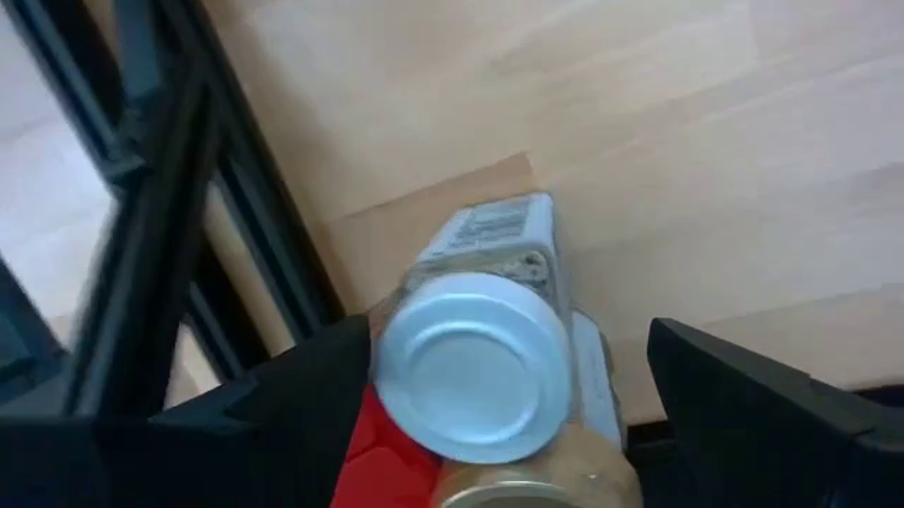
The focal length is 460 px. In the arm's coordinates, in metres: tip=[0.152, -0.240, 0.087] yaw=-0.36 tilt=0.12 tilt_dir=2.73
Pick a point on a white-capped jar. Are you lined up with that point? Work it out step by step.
White-capped jar: at (472, 359)
Where the gripper would land: (498, 338)
Gap right in the picture ≈ -0.006 m
Gap up in the picture ≈ -0.002 m
Picture right, in the arm's axes = (cos(yaw), sin(yaw)) = (cos(-0.36), sin(-0.36)) = (0.936, -0.352)
Picture up, in the arm's axes = (-sin(yaw), cos(yaw)) = (0.352, 0.936)
Move = gap right · picture right + gap up · picture up = -0.006 · (0.936, -0.352) + (-0.002) · (0.352, 0.936) = (-0.006, 0.000) m
New position = tip + move = (0.152, -0.240) + (-0.006, 0.000) = (0.146, -0.240) m
Length of the move = √((-0.006)² + 0.000²) = 0.006 m
Lined up (within 0.02 m)? 0.006 < 0.02, so yes
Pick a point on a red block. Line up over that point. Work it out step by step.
Red block: at (382, 459)
Where the gripper would land: (498, 338)
Gap right in the picture ≈ -0.037 m
Gap up in the picture ≈ -0.057 m
Picture right, in the arm's axes = (cos(yaw), sin(yaw)) = (cos(-0.36), sin(-0.36)) = (0.936, -0.352)
Picture up, in the arm's axes = (-sin(yaw), cos(yaw)) = (0.352, 0.936)
Move = gap right · picture right + gap up · picture up = -0.037 · (0.936, -0.352) + (-0.057) · (0.352, 0.936) = (-0.055, -0.040) m
New position = tip + move = (0.152, -0.240) + (-0.055, -0.040) = (0.097, -0.280) m
Length of the move = √((-0.055)² + (-0.040)²) = 0.068 m
Lined up before the move (within 0.02 m)? 0.068 ≥ 0.02, so no
